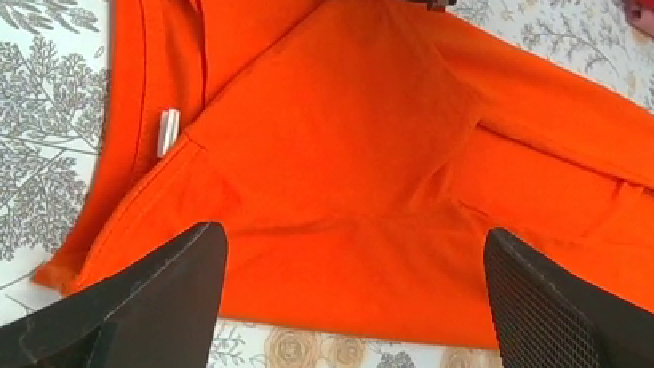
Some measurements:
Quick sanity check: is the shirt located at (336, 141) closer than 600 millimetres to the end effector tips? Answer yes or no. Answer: Yes
